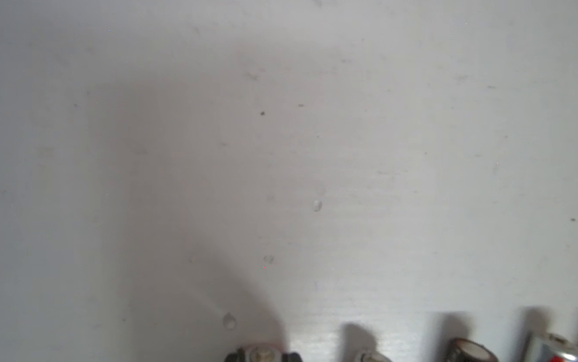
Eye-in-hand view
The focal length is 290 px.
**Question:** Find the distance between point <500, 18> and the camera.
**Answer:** 10 cm

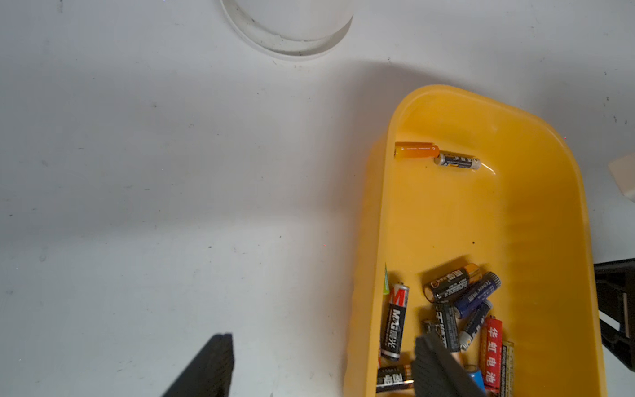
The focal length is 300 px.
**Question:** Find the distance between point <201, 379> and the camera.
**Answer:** 8 cm

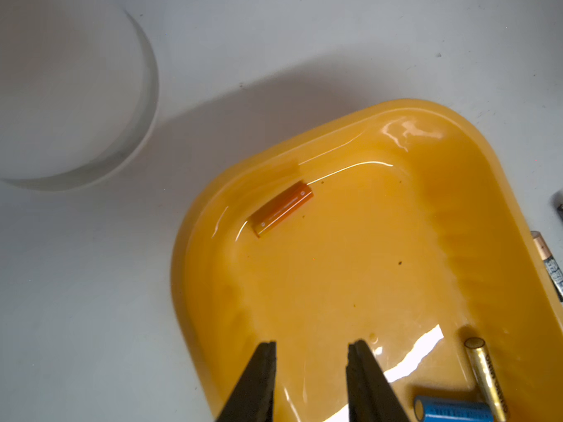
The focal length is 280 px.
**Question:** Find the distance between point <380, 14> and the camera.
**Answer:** 19 cm

